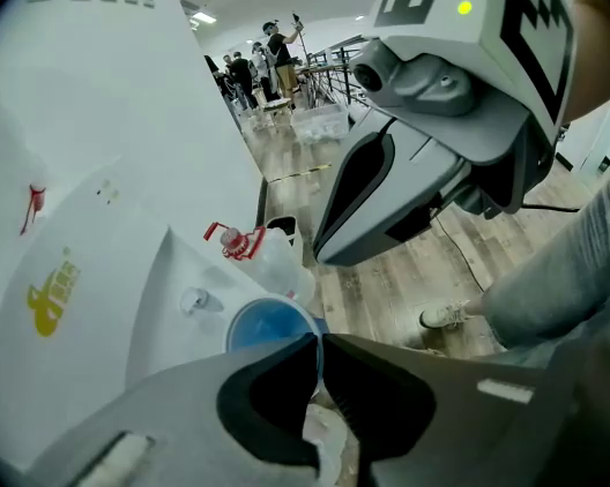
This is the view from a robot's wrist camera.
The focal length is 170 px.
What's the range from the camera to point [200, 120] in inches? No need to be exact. roughly 27 inches
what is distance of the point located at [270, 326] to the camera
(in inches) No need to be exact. roughly 5 inches
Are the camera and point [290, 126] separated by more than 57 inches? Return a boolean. true
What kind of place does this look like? A large indoor workspace
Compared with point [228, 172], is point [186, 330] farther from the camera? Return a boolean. false
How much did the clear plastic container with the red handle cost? The photo doesn't show what it cost, so I can't tell.
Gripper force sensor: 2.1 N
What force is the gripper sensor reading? 2.1 N
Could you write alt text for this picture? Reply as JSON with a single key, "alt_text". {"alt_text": "Wide-angle view past grey and black gripper jaws, with a clear plastic container with a red handle, a wood-look floor and people standing in the background."}
